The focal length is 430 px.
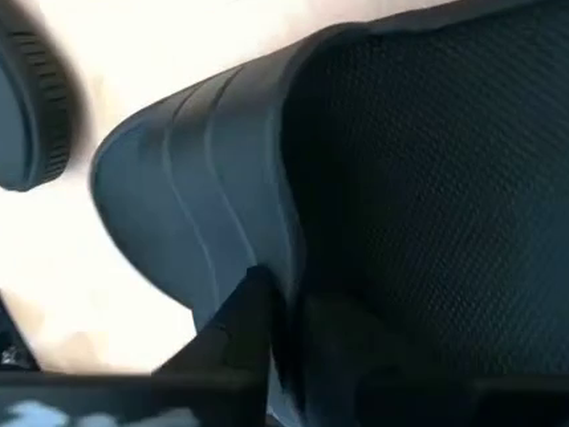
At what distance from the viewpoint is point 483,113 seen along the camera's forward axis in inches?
4.91

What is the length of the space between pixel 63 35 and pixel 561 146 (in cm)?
19.0

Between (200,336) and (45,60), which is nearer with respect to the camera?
(200,336)

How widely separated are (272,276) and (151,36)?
0.115 metres

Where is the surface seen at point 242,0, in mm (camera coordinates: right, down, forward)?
(-14, -71, 142)

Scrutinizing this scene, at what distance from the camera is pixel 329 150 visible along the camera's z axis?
129 millimetres

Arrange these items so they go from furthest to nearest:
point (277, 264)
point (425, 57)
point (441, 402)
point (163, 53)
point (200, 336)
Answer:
point (163, 53), point (425, 57), point (277, 264), point (200, 336), point (441, 402)

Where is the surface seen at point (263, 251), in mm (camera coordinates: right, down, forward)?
(-5, 9, 101)

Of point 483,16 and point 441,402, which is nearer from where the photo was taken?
point 441,402

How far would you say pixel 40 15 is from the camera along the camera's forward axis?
177 mm

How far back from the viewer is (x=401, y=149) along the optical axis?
0.430ft

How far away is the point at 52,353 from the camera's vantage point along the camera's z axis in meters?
0.322

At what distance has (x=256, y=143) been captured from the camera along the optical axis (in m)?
0.091

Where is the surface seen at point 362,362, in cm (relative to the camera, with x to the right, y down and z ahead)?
(1.1, 2.1, 6.2)

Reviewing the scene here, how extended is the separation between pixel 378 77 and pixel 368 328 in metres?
0.079

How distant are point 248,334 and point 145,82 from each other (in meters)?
0.137

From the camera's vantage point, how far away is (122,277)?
23.7 centimetres

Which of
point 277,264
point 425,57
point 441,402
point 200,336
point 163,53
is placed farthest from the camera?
point 163,53

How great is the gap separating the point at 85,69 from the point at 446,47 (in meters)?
0.147

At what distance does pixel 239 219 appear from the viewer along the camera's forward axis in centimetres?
10.6

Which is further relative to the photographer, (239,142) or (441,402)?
(239,142)

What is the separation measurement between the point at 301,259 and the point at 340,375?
0.095 feet

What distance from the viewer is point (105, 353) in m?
0.285
